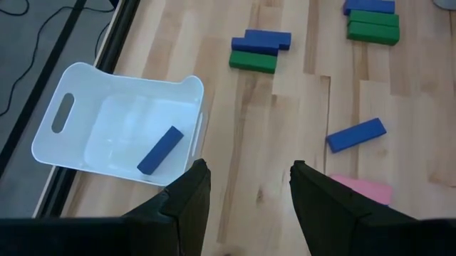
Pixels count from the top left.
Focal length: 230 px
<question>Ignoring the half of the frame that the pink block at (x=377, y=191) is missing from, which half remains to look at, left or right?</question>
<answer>right</answer>
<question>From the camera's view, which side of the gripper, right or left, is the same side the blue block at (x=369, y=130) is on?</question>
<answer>right</answer>
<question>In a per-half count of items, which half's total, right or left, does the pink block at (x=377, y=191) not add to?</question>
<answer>left</answer>
